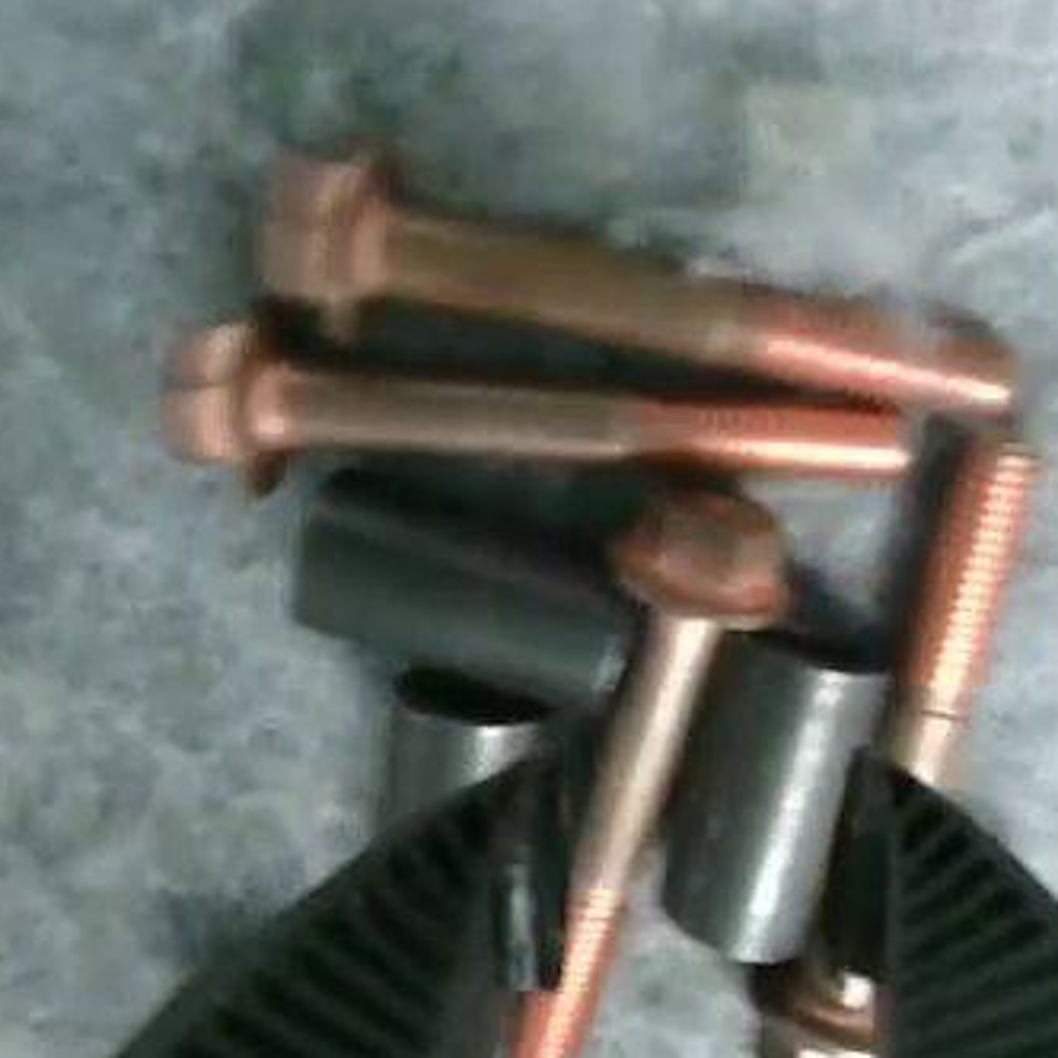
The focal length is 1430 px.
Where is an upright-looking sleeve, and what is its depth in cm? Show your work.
Pixel: (769, 801)
Opposite edges: (711, 948), (811, 642)
Size in pixels = √((811 - 711)² + (948 - 642)²) = 322 px
Actual size ≈ 3.5 cm
Distance from the camera = focal length × actual size / size in pixels = 1430 × 3.5 / 322 = 15.5 cm
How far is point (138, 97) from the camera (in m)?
0.147
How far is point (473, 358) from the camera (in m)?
0.151
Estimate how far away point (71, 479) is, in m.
0.158
